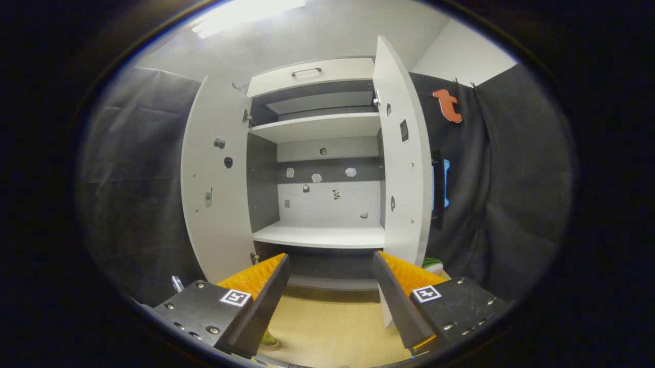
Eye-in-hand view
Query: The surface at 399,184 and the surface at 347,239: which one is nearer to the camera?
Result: When the surface at 399,184 and the surface at 347,239 are compared by distance to the camera, the closer is the surface at 399,184.
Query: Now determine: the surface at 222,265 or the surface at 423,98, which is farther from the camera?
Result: Of the surface at 222,265 and the surface at 423,98, the more distant from the viewpoint is the surface at 423,98.
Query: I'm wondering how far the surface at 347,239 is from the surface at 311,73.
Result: A straight line from the surface at 311,73 to the surface at 347,239 would be 27.5 inches long.
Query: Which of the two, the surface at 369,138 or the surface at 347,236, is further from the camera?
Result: Between the surface at 369,138 and the surface at 347,236, the greater distance from the camera belongs to the surface at 369,138.
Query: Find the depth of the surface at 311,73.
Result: Relative to the camera, the surface at 311,73 sits at a depth of 18.1 inches.
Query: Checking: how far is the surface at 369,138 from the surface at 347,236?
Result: Straight-line distance, the surface at 369,138 to the surface at 347,236: 20.0 inches.
